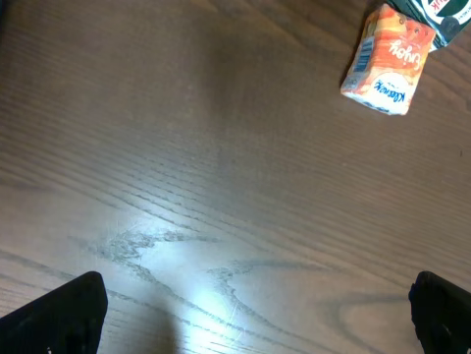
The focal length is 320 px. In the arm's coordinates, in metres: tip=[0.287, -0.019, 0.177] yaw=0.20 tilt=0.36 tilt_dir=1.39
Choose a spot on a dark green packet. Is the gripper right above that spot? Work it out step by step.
Dark green packet: at (447, 15)
Where the gripper would land: (223, 191)
Gap right in the image ≈ 0.176 m
Gap up in the image ≈ 0.146 m
Image right, in the arm's axes = (cos(yaw), sin(yaw)) = (cos(0.20), sin(0.20)) = (0.980, 0.199)
Image up, in the arm's axes = (-sin(yaw), cos(yaw)) = (-0.199, 0.980)
Move = gap right × image right + gap up × image up = 0.176 × (0.980, 0.199) + 0.146 × (-0.199, 0.980) = (0.143, 0.178) m
Target = tip + move = (0.287, -0.019) + (0.143, 0.178) = (0.430, 0.159) m
Distance to move = √(0.143² + 0.178²) = 0.228 m
Lined up (within 0.02 m)? 0.228 ≥ 0.02, so no
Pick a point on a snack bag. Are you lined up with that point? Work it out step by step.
Snack bag: at (381, 83)
Where the gripper would land: (223, 191)
Gap right in the image ≈ 0.121 m
Gap up in the image ≈ 0.091 m
Image right, in the arm's axes = (cos(yaw), sin(yaw)) = (cos(0.20), sin(0.20)) = (0.980, 0.199)
Image up, in the arm's axes = (-sin(yaw), cos(yaw)) = (-0.199, 0.980)
Move = gap right × image right + gap up × image up = 0.121 × (0.980, 0.199) + 0.091 × (-0.199, 0.980) = (0.100, 0.113) m
Target = tip + move = (0.287, -0.019) + (0.100, 0.113) = (0.387, 0.094) m
Distance to move = √(0.100² + 0.113²) = 0.151 m
Lined up (within 0.02 m)? 0.151 ≥ 0.02, so no
